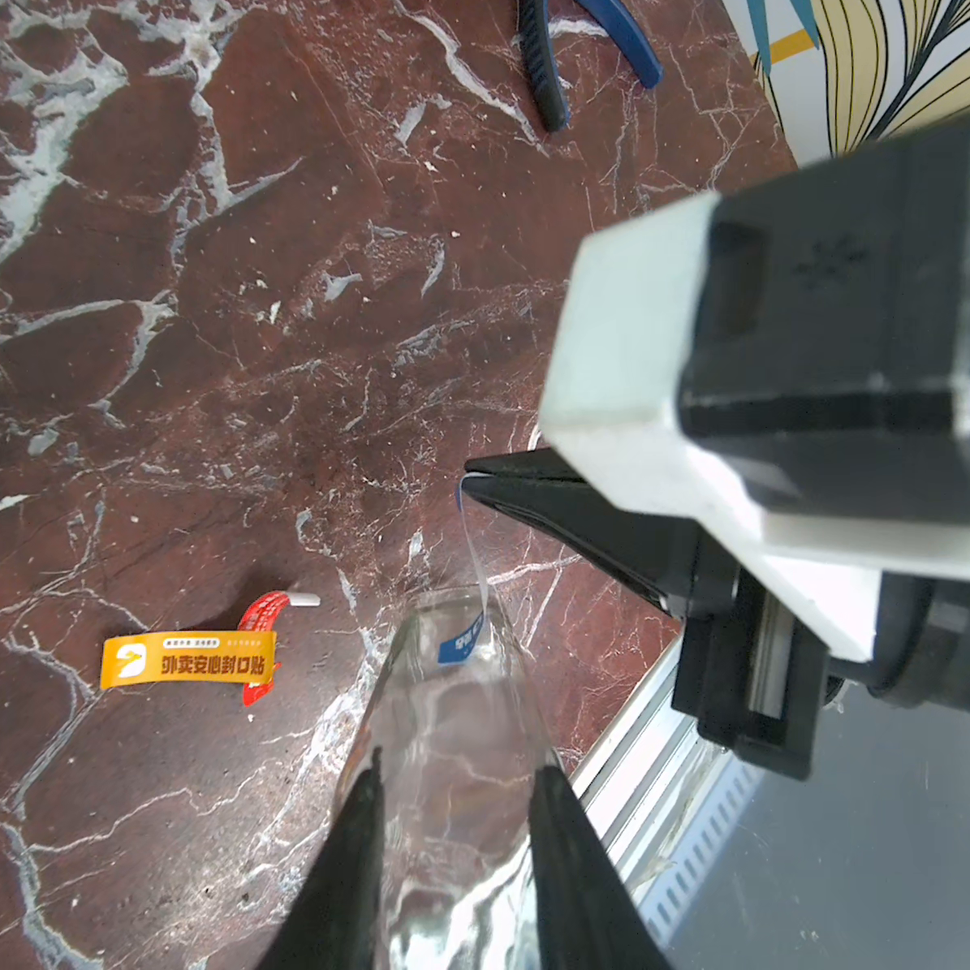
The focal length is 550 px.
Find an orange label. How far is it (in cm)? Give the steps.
Position in the image: (160, 657)
Edges: (102, 661), (273, 655)
Size in the image = √((273 - 102)² + (661 - 655)²) = 171 px
Real size ≈ 7.2 cm
Depth = focal length · real size / size in the image = 550 · 7.2 / 171 = 23.2 cm
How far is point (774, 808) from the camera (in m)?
0.408
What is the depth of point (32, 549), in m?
0.234
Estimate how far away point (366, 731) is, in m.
0.288
